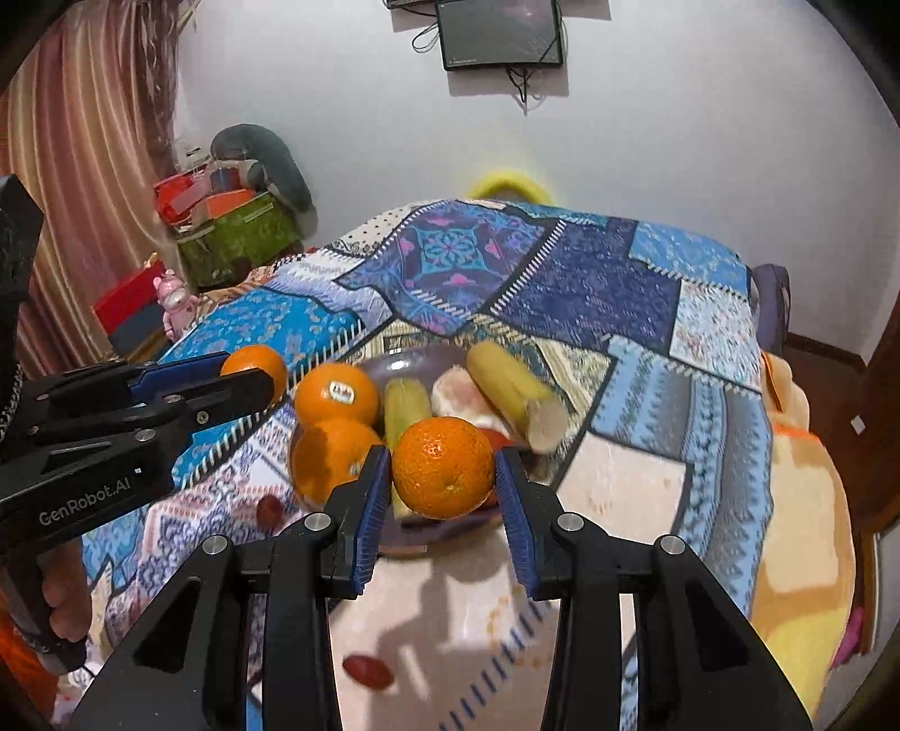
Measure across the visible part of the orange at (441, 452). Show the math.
True size ≈ 3.6 cm
Edge pixels: (440, 416), (445, 519)
Apparent size = √((445 − 440)² + (519 − 416)²) = 103 px
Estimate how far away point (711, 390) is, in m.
0.266
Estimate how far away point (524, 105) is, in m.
0.899
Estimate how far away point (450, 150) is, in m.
1.100
